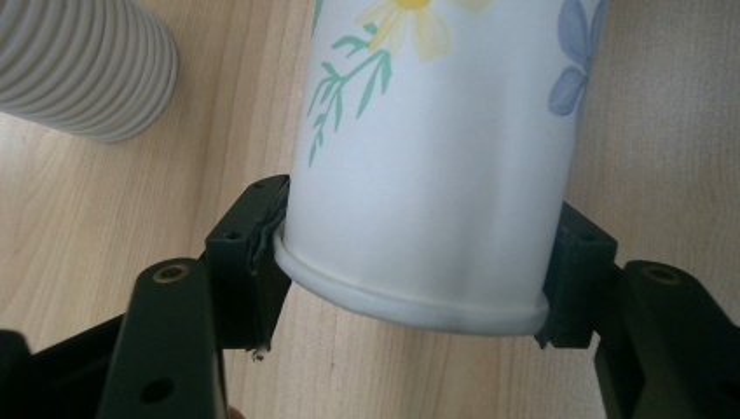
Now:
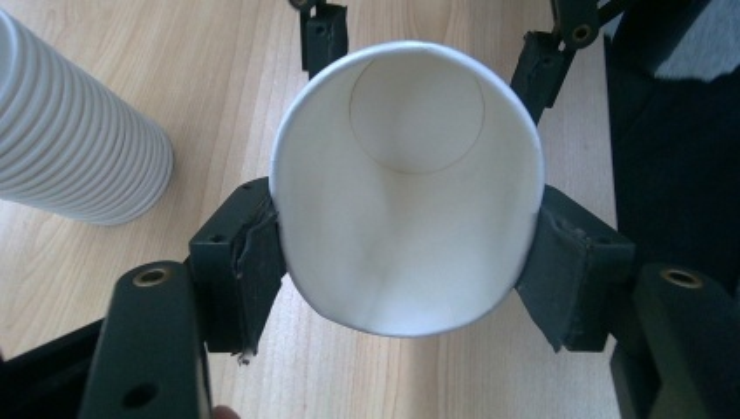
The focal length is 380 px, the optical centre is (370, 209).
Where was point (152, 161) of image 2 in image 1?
[149, 61]
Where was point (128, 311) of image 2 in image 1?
on the gripper
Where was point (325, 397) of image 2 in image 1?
[356, 356]
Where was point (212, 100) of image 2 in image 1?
out of view
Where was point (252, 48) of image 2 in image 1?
out of view
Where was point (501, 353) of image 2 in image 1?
hidden
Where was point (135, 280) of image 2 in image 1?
on the gripper
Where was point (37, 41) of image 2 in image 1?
out of view
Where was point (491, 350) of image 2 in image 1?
hidden
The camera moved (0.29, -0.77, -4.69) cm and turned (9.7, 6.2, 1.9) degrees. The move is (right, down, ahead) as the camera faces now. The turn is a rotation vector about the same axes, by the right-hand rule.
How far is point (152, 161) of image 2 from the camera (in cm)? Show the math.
In image 1: (149, 61)
Lens distortion: small
With the camera's turn undone = (149, 61) rotated by (-9.7, -6.2, -1.9) degrees = (99, 132)
Parallax in x = 99 - 152 = -53 px
Pixels from centre = 99 - 370 = -271 px
Depth = (focal length × move right - pixels from centre × move ahead) / parallax = (380 × 0.29 - (-271) × (-4.69)) / (-53) = (110.2 - 1270.99) / (-53) = -1160.79 / (-53) = 21.9 cm
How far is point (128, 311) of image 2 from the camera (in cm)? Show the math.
In image 1: it moves with the camera, so can't triangulate
Estimated depth ≈ 6.4 cm
